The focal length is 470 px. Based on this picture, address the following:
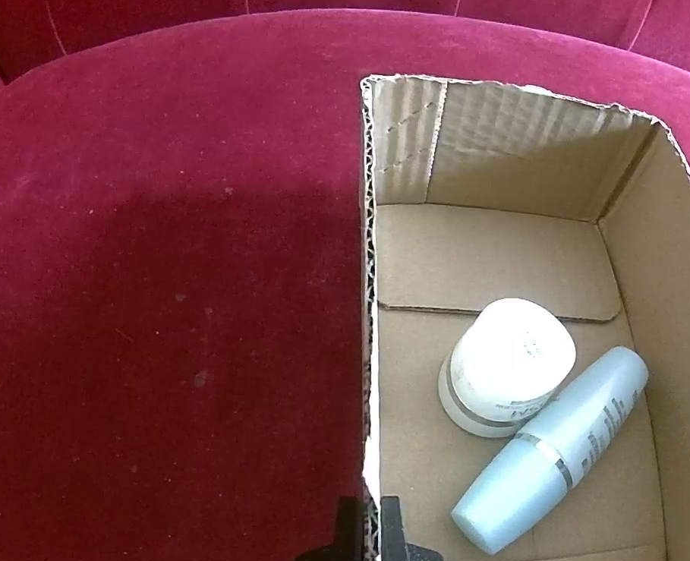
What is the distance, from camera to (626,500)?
0.422ft

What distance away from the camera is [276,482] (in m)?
0.14

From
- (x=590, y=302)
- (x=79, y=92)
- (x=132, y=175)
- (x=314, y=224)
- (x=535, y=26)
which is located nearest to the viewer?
(x=590, y=302)

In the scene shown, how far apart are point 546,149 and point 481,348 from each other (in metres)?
0.09

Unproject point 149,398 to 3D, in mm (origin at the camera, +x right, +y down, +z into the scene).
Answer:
(-70, 39, 154)

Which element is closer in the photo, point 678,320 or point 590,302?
point 678,320

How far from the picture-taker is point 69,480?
13.6 cm

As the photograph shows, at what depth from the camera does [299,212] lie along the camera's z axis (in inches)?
7.97

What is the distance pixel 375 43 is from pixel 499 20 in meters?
0.15

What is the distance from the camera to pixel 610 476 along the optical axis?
0.438 ft

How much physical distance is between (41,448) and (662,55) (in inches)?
22.17

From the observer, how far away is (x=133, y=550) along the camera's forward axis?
0.12m

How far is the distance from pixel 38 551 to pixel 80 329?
89 mm

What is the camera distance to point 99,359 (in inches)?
6.44

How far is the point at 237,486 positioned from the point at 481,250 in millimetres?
129

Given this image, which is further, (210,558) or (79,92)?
(79,92)

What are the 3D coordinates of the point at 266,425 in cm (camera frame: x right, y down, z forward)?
(-2.7, 4.7, 14.9)

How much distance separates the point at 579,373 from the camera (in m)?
0.16

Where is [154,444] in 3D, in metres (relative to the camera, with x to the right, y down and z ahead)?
(-0.066, 0.053, 0.145)

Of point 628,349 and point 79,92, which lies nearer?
point 628,349

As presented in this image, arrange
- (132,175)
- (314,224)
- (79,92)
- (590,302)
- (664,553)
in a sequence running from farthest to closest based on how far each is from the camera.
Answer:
(79,92) → (132,175) → (314,224) → (590,302) → (664,553)

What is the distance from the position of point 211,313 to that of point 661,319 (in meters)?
0.17

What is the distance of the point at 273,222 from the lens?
0.20 meters
